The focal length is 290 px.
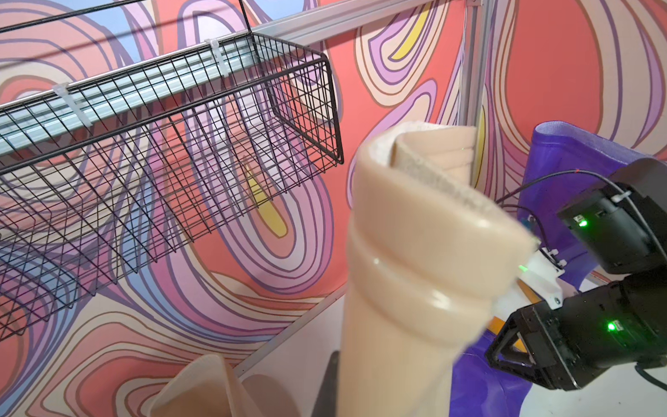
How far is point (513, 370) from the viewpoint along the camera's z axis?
0.952 ft

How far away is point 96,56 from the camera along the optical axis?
29.0 centimetres

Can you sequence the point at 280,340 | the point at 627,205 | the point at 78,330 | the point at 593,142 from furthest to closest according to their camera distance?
the point at 280,340, the point at 78,330, the point at 593,142, the point at 627,205

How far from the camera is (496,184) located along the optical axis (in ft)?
2.163

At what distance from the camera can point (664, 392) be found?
0.369m

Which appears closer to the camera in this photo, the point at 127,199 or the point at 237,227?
the point at 127,199

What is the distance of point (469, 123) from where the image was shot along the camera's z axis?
0.613m

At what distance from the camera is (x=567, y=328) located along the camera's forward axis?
0.806ft

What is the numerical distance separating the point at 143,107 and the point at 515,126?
0.619m

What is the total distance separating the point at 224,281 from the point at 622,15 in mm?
669

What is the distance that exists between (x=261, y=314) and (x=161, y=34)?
1.401 feet

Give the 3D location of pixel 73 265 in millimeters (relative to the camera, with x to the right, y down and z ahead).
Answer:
(-305, 63, 351)

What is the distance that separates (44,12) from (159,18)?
88 millimetres

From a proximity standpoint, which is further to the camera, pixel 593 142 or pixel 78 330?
pixel 78 330

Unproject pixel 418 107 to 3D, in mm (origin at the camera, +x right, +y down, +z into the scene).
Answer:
(166, -184, 550)

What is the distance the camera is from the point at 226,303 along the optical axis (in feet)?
1.614

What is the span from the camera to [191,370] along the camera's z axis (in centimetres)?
24.1

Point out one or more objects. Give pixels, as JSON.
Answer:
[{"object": "beige rain boot", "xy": [413, 292]}]
